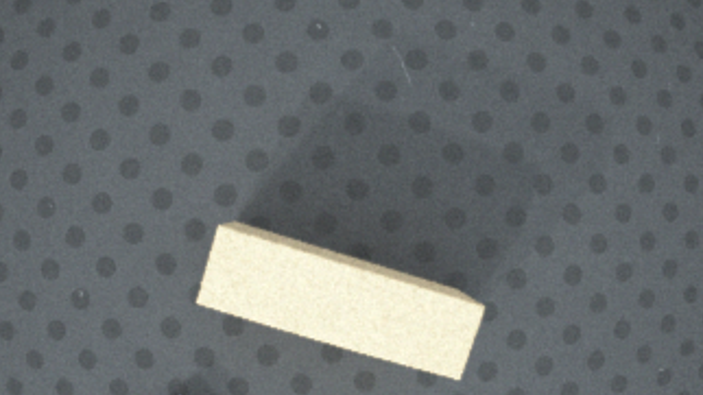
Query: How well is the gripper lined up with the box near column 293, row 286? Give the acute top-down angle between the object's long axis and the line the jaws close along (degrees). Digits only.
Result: 15
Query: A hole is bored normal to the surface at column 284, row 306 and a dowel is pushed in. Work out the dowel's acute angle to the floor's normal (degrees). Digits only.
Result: 0
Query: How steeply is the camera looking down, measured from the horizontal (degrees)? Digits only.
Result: 86
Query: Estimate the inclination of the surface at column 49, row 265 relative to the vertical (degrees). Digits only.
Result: 90
